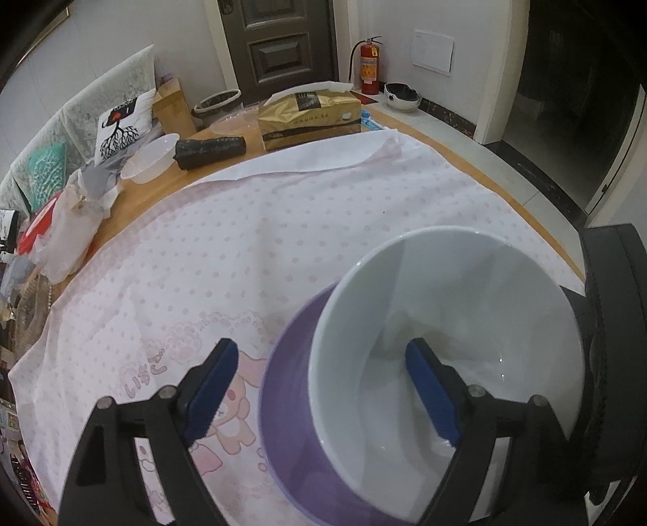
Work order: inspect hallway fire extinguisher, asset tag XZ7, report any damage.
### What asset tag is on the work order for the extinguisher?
Asset tag XZ7

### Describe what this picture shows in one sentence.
A gripper reaches over a cloth-covered table, with one jaw inside a white bowl that overlaps a purple dish, and household items and doorways behind.

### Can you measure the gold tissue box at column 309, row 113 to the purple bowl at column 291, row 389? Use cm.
35.0 cm

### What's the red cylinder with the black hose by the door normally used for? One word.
Firefighting

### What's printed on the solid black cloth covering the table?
The cloth isn't solid black; it's pale with small dots and pink cartoon animal prints.

